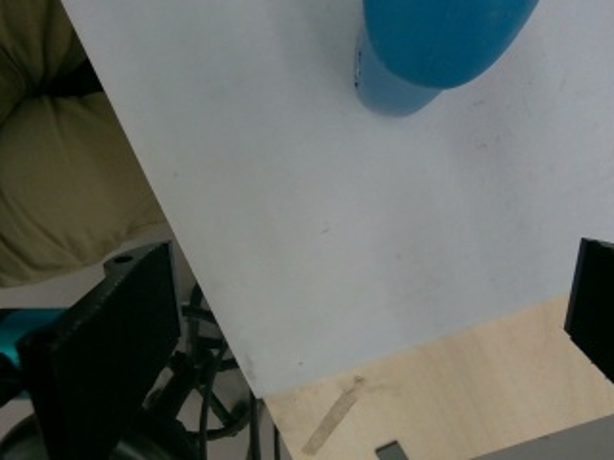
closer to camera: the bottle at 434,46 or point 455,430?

bottle at 434,46

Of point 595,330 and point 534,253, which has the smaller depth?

point 595,330

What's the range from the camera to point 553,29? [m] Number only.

0.248

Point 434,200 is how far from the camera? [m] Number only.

0.275

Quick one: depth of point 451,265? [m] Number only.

0.282

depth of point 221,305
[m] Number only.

0.304

